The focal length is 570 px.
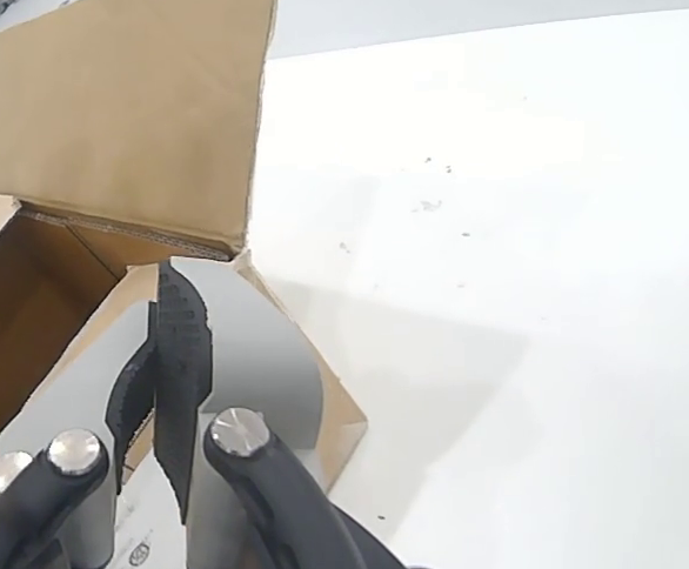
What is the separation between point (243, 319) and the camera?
0.10 metres

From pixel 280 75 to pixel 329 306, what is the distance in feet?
1.04

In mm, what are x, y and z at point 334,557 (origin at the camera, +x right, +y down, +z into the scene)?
(-1, 35, 73)

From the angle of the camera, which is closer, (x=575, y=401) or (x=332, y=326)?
(x=575, y=401)

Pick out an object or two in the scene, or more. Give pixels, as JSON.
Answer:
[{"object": "box", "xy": [126, 105]}]

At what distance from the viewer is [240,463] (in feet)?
0.27

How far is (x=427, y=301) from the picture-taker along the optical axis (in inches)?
14.86

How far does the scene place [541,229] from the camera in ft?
1.25

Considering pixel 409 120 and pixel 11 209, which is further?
pixel 409 120

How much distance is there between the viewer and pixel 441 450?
317mm

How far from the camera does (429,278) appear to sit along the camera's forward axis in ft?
1.27

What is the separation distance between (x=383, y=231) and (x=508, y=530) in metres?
0.21

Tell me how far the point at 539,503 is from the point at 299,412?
227 millimetres

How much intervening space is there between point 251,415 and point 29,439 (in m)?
0.04

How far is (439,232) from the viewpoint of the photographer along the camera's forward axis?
1.337ft

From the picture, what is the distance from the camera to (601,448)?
0.30 m

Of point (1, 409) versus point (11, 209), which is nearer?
point (11, 209)

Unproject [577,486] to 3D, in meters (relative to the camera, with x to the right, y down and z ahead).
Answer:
(0.104, 0.092, 0.290)
